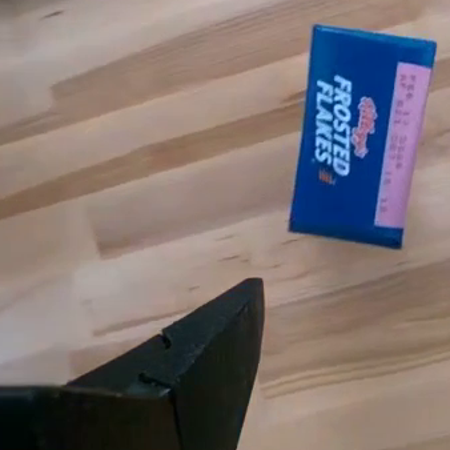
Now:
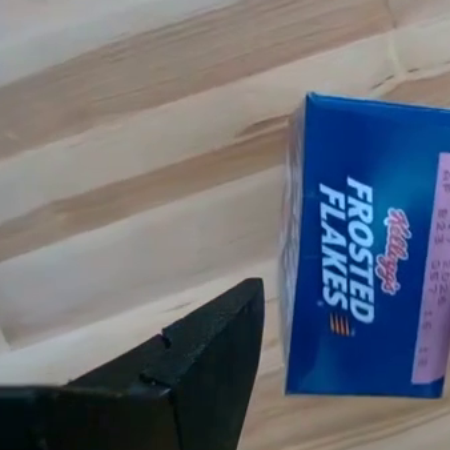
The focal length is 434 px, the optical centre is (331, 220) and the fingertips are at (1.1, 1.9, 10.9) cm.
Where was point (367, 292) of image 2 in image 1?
[345, 153]
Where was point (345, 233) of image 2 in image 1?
[331, 112]
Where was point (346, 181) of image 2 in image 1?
[334, 78]
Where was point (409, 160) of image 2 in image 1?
[377, 66]
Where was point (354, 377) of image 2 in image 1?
[334, 216]
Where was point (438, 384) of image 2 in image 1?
[395, 229]
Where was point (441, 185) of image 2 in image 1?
[398, 84]
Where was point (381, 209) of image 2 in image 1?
[356, 97]
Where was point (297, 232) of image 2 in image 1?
[303, 118]
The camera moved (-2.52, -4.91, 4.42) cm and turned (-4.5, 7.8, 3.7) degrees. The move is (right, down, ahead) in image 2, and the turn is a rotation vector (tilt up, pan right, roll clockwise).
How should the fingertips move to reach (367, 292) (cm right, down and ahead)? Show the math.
In image 1: (345, 153)
Lens distortion: small
With the camera's turn undone = (345, 153) rotated by (4.5, -7.8, -3.7) degrees = (280, 118)
Disparity in y = 118 - 292 = -174 px
Pixels from centre = 118 - 220 = -102 px
Depth = (focal length × move down - pixels from centre × move ahead) / disparity = (434 × (-4.91) - (-102) × 4.42) / (-174) = (-2130.94 - (-450.84)) / (-174) = -1680.1 / (-174) = 9.7 cm
Right of the camera = (x - centre x) × depth / focal length = (367 - 331) × 9.7 / 434 = 0.8 cm
Down from the camera = (y - centre y) × depth / focal length = (292 - 220) × 9.7 / 434 = 1.6 cm
From the fingertips = (right, down, depth) - fingertips = (0.8, 1.6, 9.7) - (1.1, 1.9, 10.9) = (-0.3, -0.3, -1.2) cm
Between the fingers? yes
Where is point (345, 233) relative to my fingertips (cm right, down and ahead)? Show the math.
In image 1: (331, 112)
Lens distortion: small
With the camera's turn undone = (331, 112) rotated by (4.5, -7.8, -3.7) degrees = (262, 76)
Disparity in y = 76 - 233 = -157 px
Pixels from centre = 76 - 220 = -144 px
Depth = (focal length × move down - pixels from centre × move ahead) / disparity = (434 × (-4.91) - (-144) × 4.42) / (-157) = (-2130.94 - (-636.48)) / (-157) = -1494.46 / (-157) = 9.5 cm
Right of the camera = (x - centre x) × depth / focal length = (345 - 331) × 9.5 / 434 = 0.3 cm
Down from the camera = (y - centre y) × depth / focal length = (233 - 220) × 9.5 / 434 = 0.3 cm
From the fingertips = (right, down, depth) - fingertips = (0.3, 0.3, 9.5) - (1.1, 1.9, 10.9) = (-0.8, -1.6, -1.4) cm
Between the fingers? no
